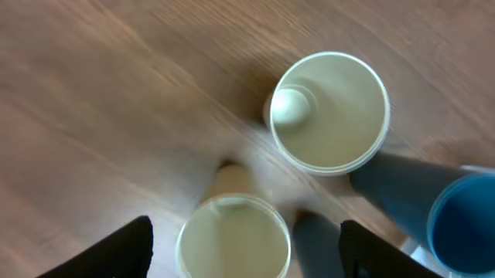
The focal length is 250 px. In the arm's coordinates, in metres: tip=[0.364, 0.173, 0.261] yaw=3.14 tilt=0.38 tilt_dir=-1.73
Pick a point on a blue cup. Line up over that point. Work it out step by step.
Blue cup: pixel (435, 198)
Going straight down, the gripper lands at: (237, 147)
Offset right in the picture ≈ 0.166 m
Offset up in the picture ≈ -0.024 m
Picture right, in the arm's axes = (cos(yaw), sin(yaw)) = (cos(3.14), sin(3.14)) = (-1.000, 0.002)
Picture up, in the arm's axes = (-sin(yaw), cos(yaw)) = (-0.002, -1.000)
Move = offset right × picture right + offset up × picture up = 0.166 × (-1.000, 0.002) + (-0.024) × (-0.002, -1.000) = (-0.166, 0.024) m
New position = tip + move = (0.364, 0.173) + (-0.166, 0.024) = (0.198, 0.197) m
Length of the move = √((-0.166)² + 0.024²) = 0.168 m
Lined up before the move (within 0.02 m)? 0.168 ≥ 0.02, so no
